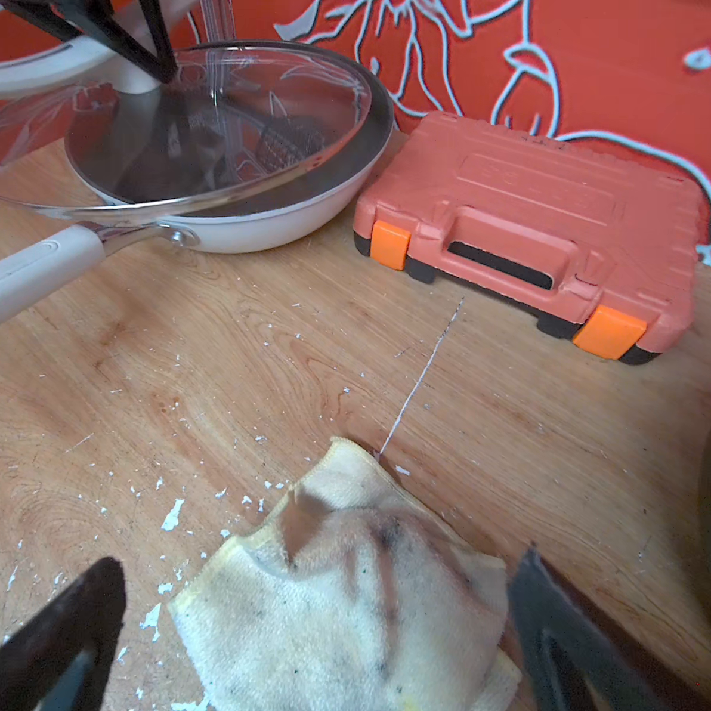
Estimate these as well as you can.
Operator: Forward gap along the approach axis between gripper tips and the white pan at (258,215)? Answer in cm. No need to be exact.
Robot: 26 centimetres
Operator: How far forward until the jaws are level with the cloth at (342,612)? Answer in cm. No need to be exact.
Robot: 8 centimetres
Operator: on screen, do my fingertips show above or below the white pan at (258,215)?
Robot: Below
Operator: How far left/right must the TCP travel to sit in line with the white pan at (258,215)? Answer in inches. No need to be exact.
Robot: 2 inches left
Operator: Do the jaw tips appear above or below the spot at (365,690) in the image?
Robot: Above
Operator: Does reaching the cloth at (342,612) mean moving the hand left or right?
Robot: Right
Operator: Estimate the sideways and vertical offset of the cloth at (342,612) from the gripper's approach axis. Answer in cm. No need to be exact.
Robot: 1 centimetre right / 13 centimetres down
